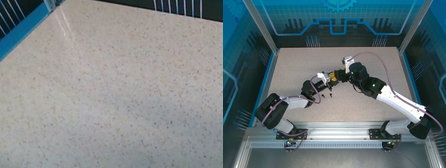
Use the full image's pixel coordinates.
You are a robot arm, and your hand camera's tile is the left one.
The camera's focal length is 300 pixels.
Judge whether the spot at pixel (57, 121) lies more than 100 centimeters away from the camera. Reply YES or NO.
NO

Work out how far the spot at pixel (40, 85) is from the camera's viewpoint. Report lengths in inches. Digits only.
24.3

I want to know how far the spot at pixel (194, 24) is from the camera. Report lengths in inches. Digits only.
25.0

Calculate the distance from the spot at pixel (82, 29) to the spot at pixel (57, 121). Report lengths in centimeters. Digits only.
26.1

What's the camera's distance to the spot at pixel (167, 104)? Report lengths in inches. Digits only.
20.1

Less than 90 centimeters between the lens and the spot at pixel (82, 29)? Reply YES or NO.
YES

